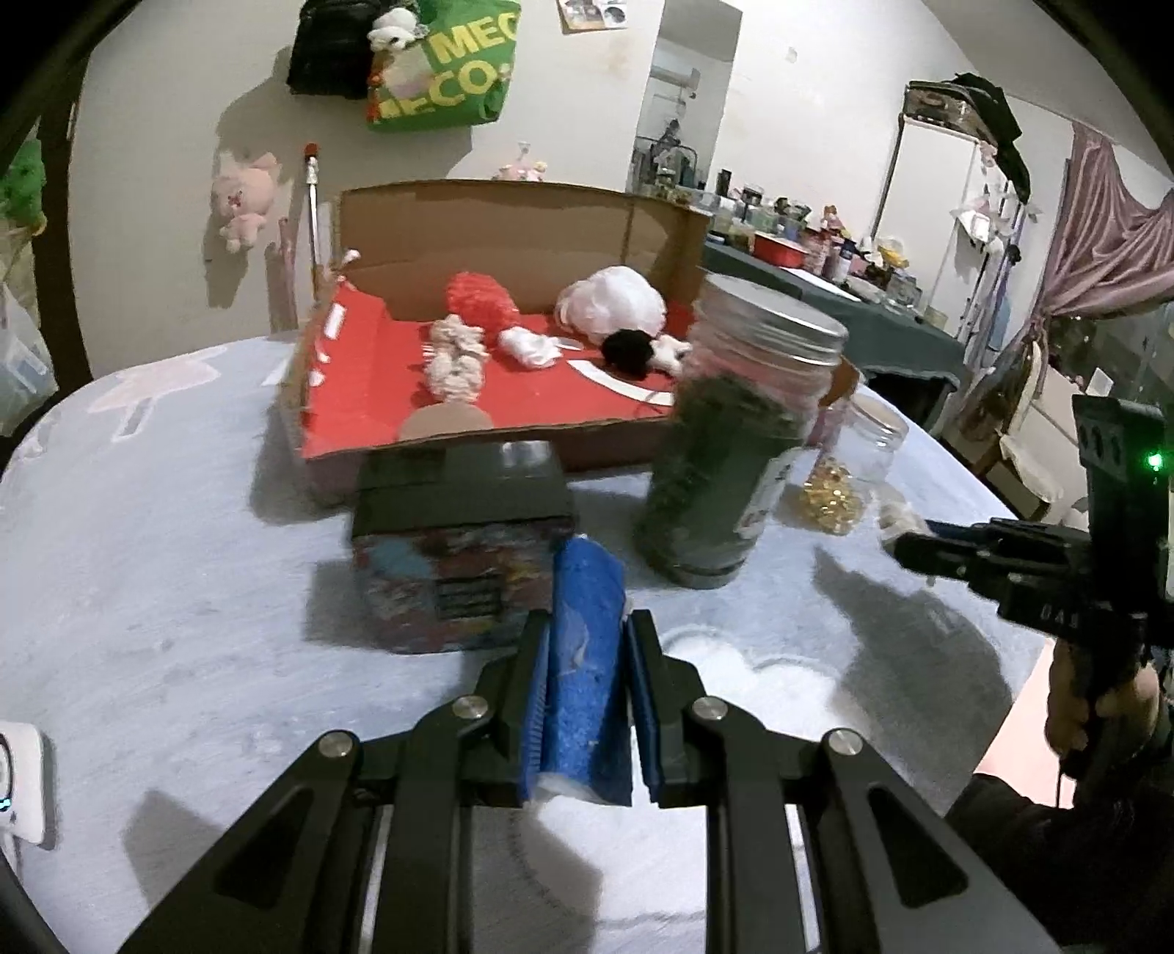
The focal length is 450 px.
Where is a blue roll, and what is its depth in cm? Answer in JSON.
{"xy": [585, 730], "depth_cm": 9.4}
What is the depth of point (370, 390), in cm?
25.4
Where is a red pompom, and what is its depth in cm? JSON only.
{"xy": [475, 296], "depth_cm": 31.4}
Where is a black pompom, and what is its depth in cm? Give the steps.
Pixel: (625, 349)
Opposite edges: (602, 343), (651, 358)
Span in the image = sqrt((651 - 602)^2 + (358 - 343)^2) = 51 px
Actual span: about 4.0 cm
Depth = focal length * actual span / span in the image = 450 * 4.0 / 51 = 35.3 cm
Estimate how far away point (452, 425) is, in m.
0.242
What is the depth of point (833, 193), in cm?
131.9
